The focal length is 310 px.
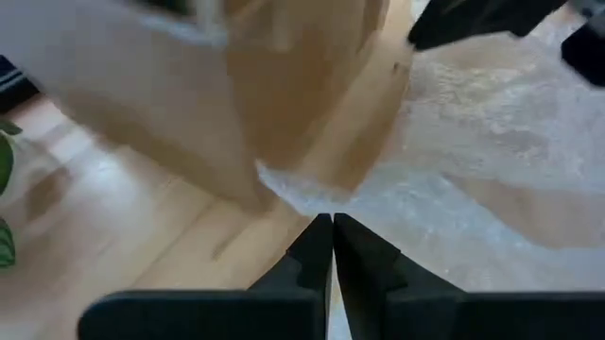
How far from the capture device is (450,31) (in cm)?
18.8

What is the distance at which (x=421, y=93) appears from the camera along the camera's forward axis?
0.325 meters

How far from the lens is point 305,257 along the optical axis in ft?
0.233

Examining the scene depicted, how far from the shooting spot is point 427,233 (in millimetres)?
248

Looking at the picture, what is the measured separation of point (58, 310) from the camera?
0.220 meters

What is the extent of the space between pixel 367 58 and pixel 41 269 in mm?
358

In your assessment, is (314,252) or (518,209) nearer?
(314,252)

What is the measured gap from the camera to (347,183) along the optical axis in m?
0.272

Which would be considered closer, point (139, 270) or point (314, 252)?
point (314, 252)

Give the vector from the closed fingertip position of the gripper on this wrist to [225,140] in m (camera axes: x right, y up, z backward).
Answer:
(-0.059, 0.039, -0.078)

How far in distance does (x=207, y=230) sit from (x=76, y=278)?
102mm

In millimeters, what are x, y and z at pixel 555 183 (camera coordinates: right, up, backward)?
(223, -9, -270)

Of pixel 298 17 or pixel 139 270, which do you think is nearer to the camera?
pixel 298 17

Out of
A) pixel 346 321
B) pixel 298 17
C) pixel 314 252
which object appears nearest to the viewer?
pixel 314 252

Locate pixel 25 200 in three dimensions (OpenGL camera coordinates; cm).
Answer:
(-24.5, -2.4, -26.4)

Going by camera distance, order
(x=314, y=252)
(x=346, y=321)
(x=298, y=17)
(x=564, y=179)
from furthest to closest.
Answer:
(x=564, y=179) → (x=346, y=321) → (x=298, y=17) → (x=314, y=252)

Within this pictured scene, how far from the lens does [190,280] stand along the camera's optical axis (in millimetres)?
231

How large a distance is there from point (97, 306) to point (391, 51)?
0.382 metres

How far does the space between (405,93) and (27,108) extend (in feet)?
1.306

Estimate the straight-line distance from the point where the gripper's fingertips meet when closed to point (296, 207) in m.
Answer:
0.153

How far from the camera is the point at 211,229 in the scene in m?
0.251

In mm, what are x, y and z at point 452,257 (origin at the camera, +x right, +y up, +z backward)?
(115, -66, -238)

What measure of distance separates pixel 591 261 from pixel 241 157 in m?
0.278

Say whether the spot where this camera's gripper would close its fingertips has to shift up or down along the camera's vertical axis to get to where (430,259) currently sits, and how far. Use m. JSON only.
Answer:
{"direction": "down", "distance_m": 0.048}

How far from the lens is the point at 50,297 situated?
0.224m

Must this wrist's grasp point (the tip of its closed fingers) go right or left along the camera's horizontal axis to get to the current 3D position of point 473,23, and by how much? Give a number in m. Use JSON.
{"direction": "right", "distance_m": 0.090}

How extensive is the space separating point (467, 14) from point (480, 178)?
0.486 ft
